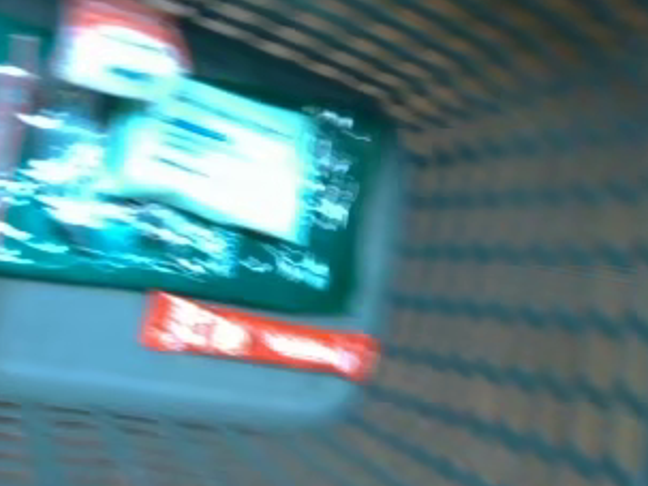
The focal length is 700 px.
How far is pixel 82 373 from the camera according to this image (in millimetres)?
393

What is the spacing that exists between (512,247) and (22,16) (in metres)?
0.301

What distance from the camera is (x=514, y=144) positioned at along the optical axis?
0.414 metres

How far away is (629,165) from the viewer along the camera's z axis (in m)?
0.346

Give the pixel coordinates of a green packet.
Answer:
(101,168)

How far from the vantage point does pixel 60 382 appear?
1.270ft

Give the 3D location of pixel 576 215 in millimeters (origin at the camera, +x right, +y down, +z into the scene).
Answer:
(137, -15, 369)

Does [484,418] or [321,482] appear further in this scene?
[484,418]

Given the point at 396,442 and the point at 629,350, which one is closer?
the point at 629,350

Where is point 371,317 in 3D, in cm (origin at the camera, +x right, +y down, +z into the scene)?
(3.3, 5.1, 47.7)

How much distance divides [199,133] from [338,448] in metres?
0.205

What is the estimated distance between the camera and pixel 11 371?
0.376 metres

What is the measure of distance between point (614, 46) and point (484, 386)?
0.196m

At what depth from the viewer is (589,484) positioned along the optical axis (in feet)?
1.063

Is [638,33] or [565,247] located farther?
[565,247]

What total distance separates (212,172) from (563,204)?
19.9 centimetres

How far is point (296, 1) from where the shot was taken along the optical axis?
14.71 inches

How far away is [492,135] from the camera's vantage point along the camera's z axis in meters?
0.428
